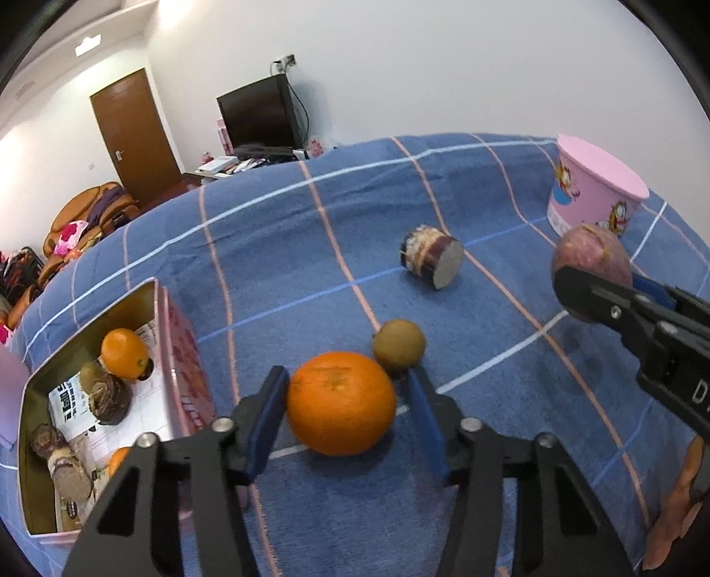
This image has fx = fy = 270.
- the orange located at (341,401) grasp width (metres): 0.044
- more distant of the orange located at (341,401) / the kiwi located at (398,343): kiwi
